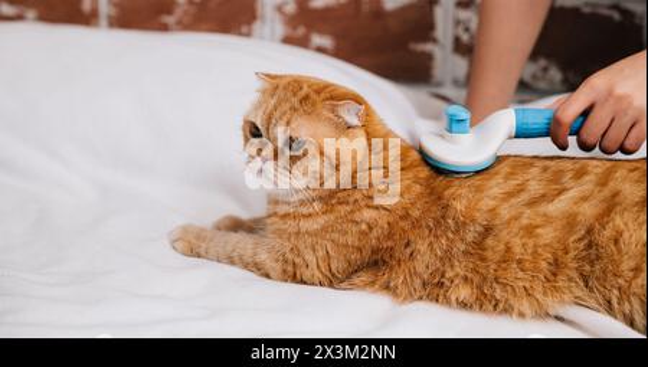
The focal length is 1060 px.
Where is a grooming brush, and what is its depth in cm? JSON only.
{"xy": [483, 137], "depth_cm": 104.5}
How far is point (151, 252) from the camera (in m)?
1.156
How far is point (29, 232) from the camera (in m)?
1.203
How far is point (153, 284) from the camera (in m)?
1.071
